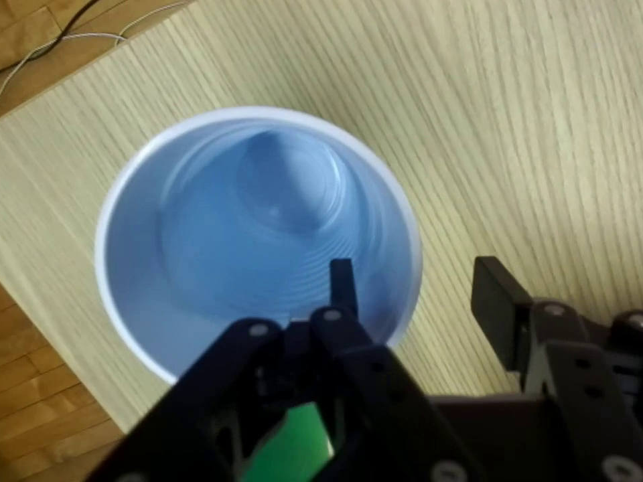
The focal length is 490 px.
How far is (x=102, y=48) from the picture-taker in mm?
909

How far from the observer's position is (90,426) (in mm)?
1214

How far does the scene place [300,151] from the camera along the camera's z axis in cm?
24.0

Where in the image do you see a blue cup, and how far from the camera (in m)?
(215, 248), 0.203 m

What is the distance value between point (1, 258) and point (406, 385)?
261 mm

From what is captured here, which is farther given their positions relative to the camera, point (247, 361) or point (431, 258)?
point (431, 258)

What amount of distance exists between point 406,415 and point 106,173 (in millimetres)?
219

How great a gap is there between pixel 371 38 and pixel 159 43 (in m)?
0.099

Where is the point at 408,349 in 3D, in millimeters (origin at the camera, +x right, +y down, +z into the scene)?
(51, 63, 283)

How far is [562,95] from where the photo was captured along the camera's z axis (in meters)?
0.234

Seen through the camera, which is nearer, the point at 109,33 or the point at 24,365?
the point at 109,33

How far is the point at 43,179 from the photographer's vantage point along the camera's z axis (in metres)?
0.252

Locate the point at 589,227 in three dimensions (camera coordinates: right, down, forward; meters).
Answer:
(0.141, -0.007, 0.256)

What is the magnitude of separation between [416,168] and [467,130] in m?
0.031

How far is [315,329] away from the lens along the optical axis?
11.7cm

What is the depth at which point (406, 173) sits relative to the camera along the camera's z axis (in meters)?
0.248

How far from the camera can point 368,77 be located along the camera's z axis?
0.763ft

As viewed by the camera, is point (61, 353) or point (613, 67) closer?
point (613, 67)
